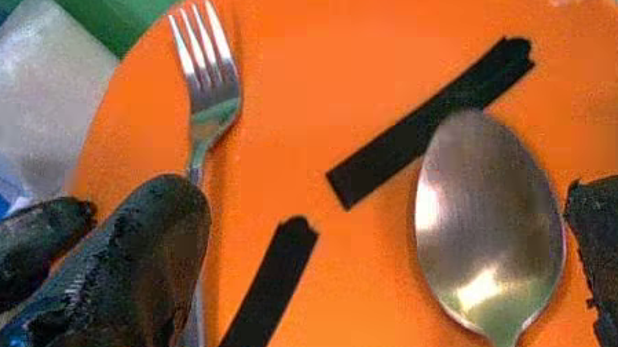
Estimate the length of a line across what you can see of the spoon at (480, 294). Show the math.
Real span ≈ 3.3 cm
Edge pixels: (435, 298), (556, 289)
Span in pixels = √((556 − 435)² + (298 − 289)²) = 121 px
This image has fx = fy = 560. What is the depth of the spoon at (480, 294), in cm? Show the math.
Depth = focal length × real span / span in pixels = 560 × 3.3 / 121 = 15.3 cm
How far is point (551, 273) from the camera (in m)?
0.150
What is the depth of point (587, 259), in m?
0.095
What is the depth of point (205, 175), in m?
0.212
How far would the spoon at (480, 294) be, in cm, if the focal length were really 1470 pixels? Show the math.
Depth = focal length × real span / span in pixels = 1470 × 3.3 / 121 = 40.1 cm
